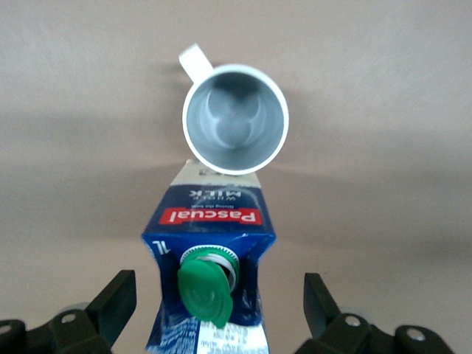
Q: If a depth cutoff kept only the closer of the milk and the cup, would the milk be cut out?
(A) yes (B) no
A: B
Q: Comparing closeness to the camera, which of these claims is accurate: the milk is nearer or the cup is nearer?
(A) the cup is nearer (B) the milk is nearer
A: B
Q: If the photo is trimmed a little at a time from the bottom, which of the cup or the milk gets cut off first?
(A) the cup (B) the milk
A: B
